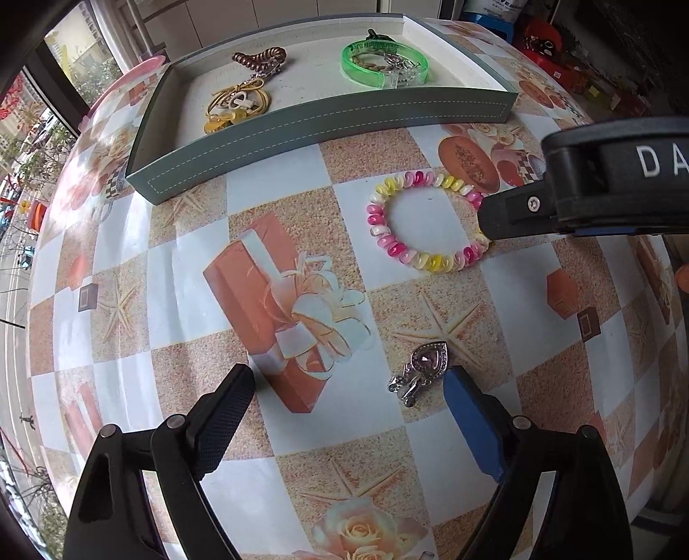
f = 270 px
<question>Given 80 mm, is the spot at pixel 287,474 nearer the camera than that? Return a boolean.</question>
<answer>false</answer>
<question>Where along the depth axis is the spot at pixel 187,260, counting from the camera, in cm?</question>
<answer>13.2 cm</answer>
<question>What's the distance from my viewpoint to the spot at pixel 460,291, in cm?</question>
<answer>12.5 cm</answer>
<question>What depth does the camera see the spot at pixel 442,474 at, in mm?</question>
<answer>102 mm</answer>
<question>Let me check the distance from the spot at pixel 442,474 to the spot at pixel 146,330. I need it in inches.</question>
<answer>7.0 in</answer>
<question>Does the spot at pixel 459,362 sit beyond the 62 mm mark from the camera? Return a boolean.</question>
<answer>true</answer>
